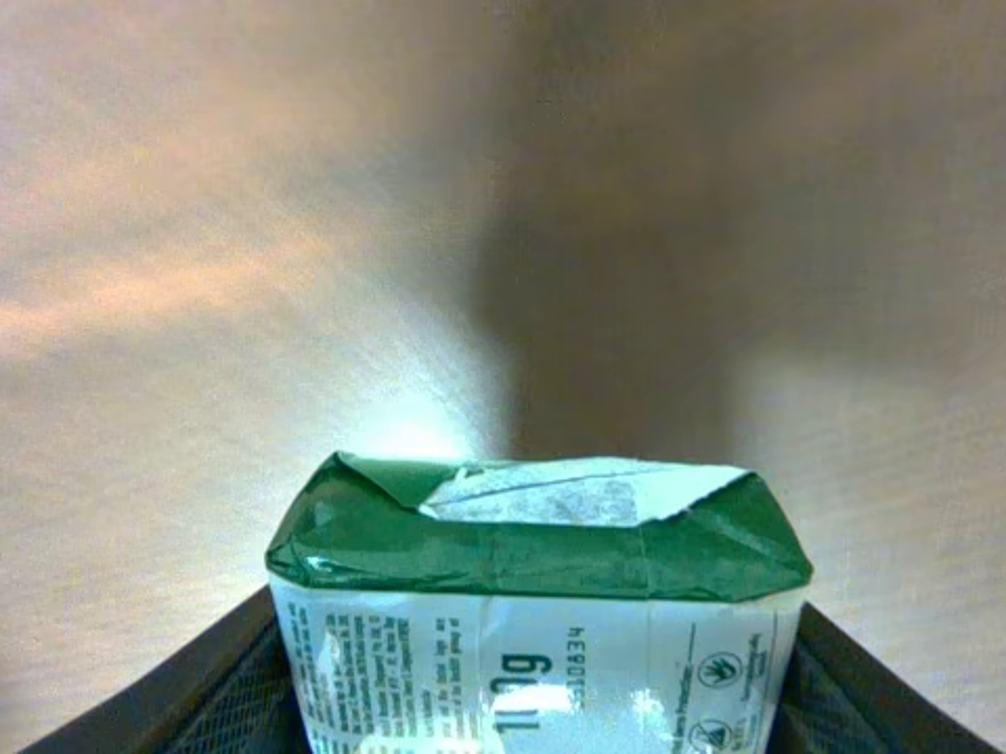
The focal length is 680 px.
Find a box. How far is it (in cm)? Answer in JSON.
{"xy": [539, 608], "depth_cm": 6.6}
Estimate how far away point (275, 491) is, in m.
0.168
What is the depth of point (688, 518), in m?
0.073
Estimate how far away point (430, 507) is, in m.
0.073
